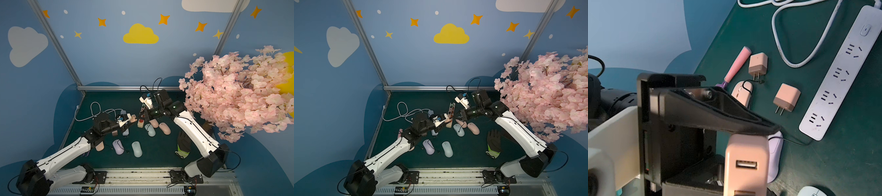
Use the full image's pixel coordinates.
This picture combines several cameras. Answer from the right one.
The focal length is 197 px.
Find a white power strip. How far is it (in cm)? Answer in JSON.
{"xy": [846, 72], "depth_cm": 34.0}
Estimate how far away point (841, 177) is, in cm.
33.8
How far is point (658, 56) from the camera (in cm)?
66.3
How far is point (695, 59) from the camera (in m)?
0.724
